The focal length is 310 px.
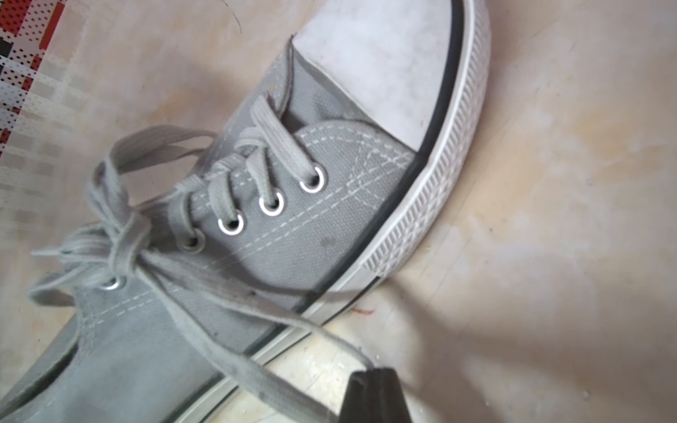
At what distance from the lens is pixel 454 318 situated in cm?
10.6

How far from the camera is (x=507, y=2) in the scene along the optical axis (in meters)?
0.118

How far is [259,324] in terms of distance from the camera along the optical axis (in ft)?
0.385

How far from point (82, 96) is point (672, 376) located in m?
0.469

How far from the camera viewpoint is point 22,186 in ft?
1.280

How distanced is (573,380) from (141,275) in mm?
137

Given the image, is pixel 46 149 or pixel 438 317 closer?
pixel 438 317

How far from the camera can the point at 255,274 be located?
112 millimetres

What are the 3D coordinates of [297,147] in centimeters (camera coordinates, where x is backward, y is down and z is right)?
(-10.3, -1.9, -1.3)

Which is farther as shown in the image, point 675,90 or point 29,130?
point 29,130

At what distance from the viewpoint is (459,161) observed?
102 mm

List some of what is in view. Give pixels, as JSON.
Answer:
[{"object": "lace", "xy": [260, 382]}]

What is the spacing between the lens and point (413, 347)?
11.2 cm

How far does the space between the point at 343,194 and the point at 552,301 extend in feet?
0.240

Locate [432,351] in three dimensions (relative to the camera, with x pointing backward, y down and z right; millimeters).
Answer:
(-107, 47, 34)

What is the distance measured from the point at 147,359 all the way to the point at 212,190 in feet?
0.219

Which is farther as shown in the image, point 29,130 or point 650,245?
point 29,130

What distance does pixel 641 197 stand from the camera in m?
0.083
